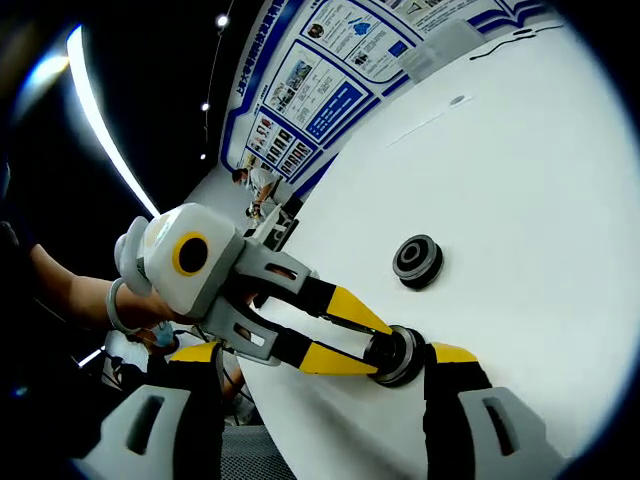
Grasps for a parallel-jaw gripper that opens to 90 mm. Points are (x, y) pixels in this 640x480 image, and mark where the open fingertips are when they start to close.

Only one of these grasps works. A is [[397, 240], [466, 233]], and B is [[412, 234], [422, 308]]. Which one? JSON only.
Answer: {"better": "B", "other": "slips"}

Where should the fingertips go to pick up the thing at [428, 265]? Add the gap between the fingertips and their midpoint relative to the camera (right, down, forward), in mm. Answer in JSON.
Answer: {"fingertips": [[393, 291], [446, 237]], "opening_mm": 65, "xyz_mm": [81, 14, 164]}

